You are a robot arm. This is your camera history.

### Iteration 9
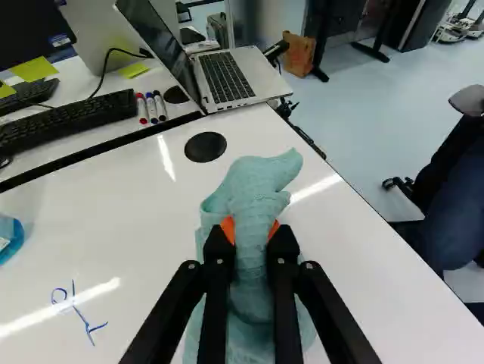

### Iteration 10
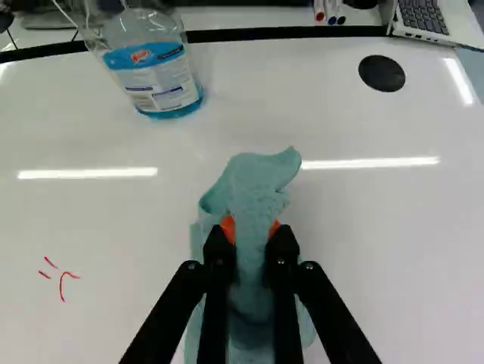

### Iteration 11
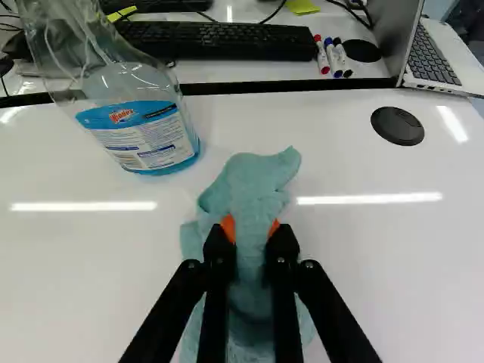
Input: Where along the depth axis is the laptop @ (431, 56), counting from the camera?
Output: 14.7 inches.
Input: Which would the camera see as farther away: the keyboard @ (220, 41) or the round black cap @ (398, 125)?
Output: The keyboard.
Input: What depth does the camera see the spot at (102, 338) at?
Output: 6.9 inches.
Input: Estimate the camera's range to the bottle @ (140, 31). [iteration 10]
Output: 7.5 inches.
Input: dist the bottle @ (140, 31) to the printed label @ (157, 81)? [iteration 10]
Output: 2.2 inches.
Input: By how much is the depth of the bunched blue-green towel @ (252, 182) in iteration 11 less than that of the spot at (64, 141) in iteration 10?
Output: 4.9 inches.
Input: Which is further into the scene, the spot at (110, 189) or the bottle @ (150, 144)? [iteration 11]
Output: The spot at (110, 189).
